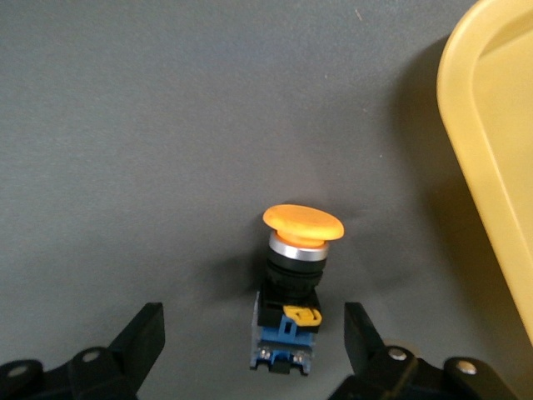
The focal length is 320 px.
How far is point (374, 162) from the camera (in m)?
0.17
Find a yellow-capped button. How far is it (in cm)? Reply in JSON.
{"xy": [303, 222], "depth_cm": 14.9}
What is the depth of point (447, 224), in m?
0.18
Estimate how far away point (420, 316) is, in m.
0.19
